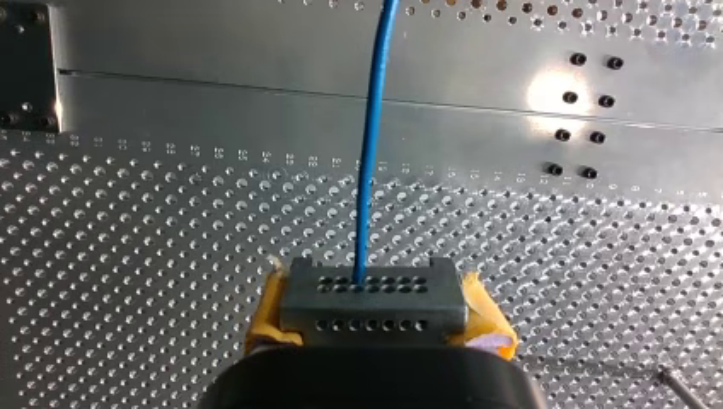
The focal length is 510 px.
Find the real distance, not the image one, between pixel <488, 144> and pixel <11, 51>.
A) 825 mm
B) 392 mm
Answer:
B
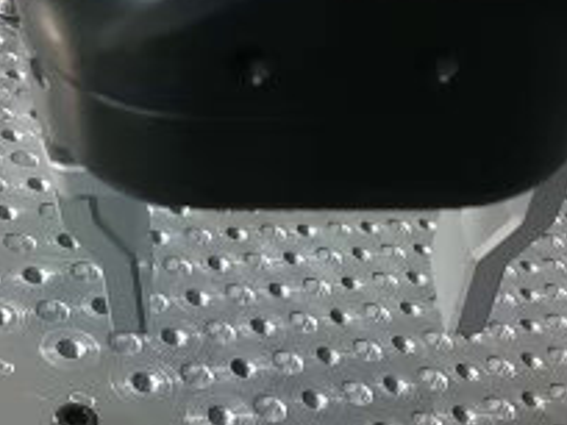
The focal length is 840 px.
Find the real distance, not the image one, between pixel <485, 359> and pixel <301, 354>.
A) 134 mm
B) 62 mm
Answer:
B
